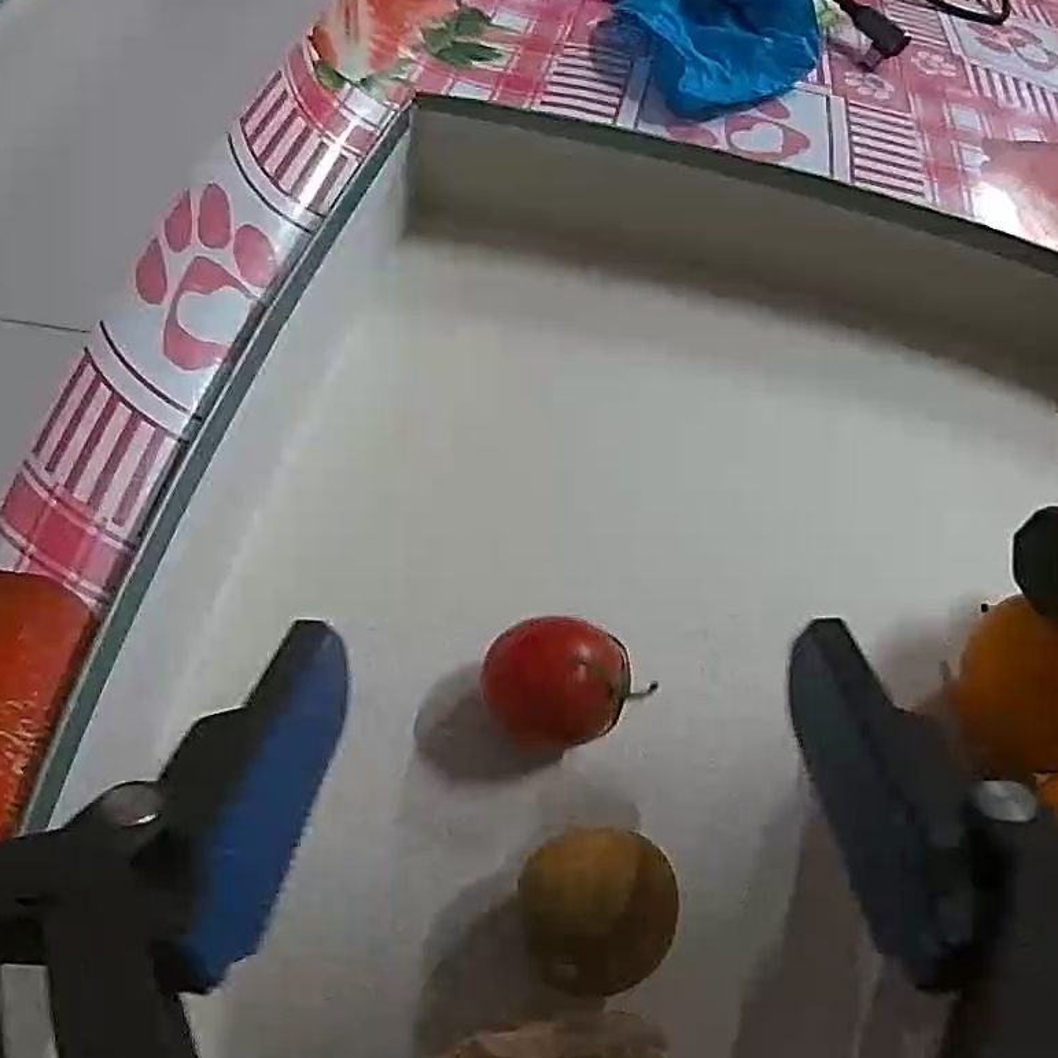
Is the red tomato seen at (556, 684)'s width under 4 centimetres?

Yep.

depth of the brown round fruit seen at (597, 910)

10.7 centimetres.

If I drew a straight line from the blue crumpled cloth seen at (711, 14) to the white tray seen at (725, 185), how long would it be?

12.5 centimetres.

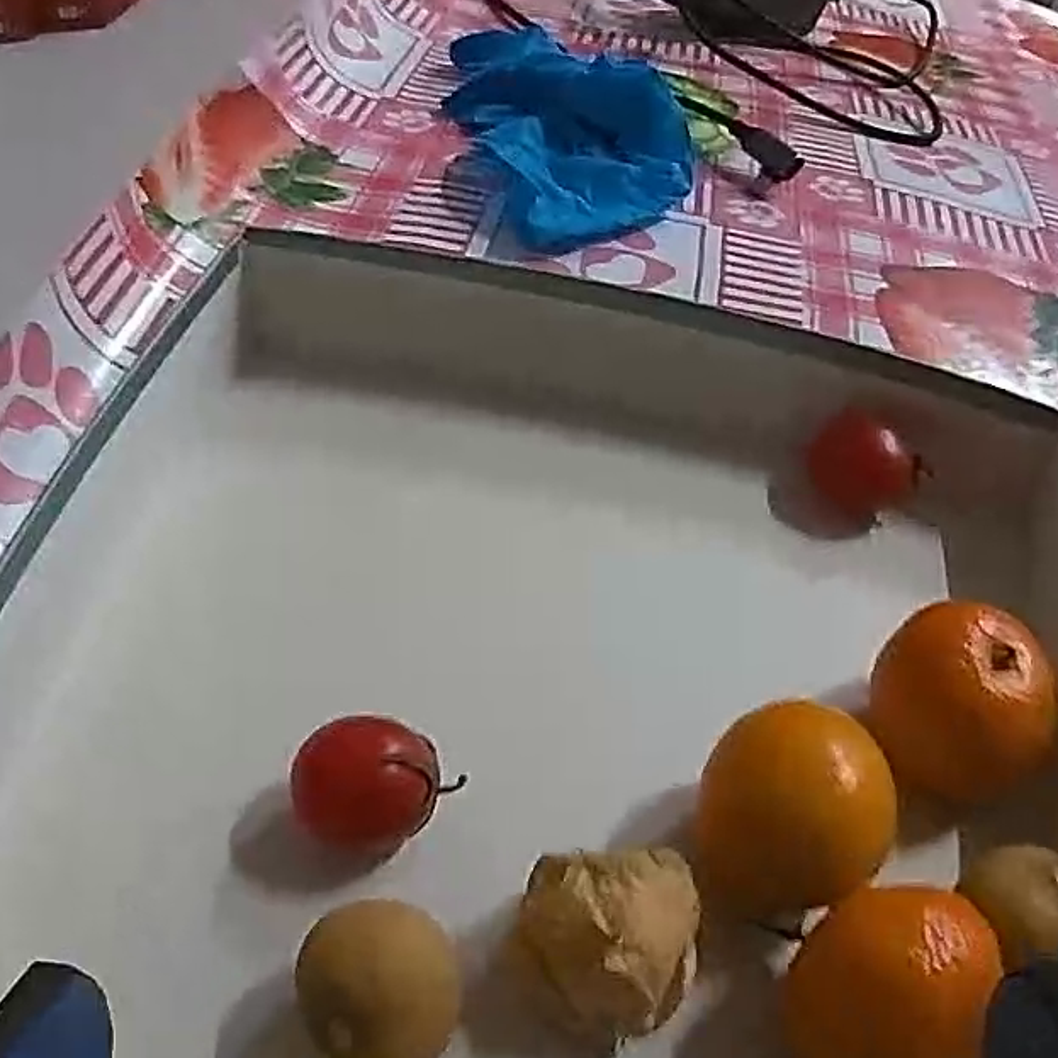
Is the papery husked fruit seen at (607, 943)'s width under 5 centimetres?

Yep.

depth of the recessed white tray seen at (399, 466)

23.6 centimetres.

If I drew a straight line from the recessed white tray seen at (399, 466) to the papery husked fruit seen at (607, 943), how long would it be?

12.9 centimetres.

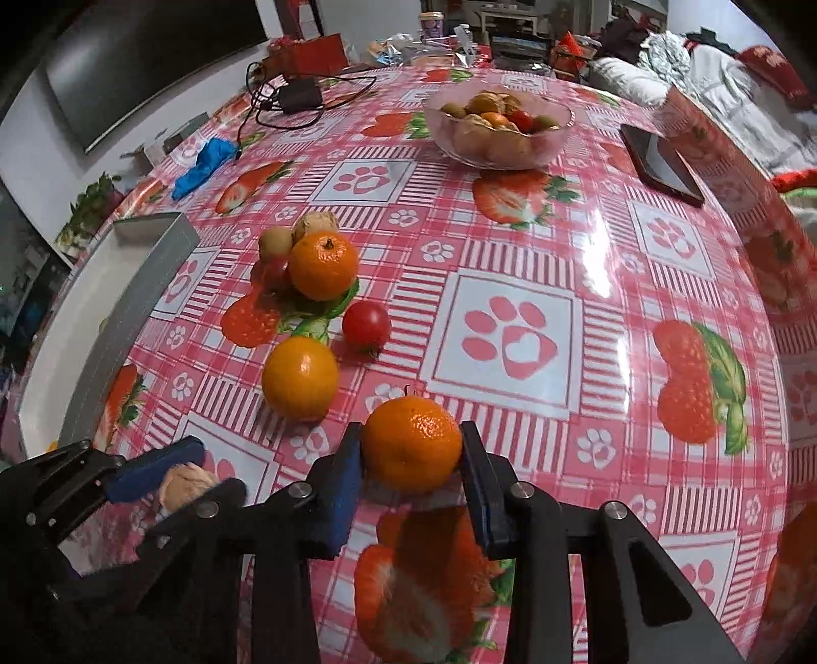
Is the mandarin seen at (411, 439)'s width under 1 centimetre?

Nope.

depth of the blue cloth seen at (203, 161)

29.4 centimetres.

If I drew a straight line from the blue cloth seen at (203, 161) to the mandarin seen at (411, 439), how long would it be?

43.8 centimetres.

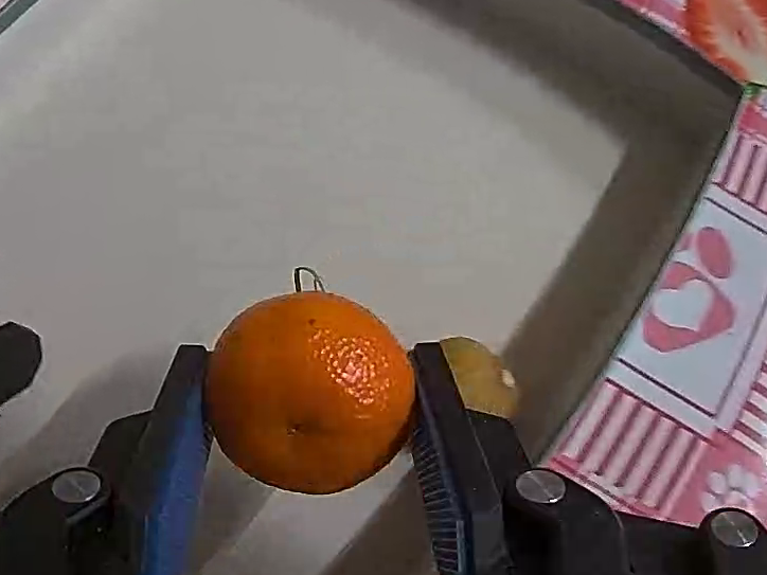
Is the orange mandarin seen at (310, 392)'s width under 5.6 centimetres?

Yep.

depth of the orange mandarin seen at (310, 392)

9.6 centimetres.

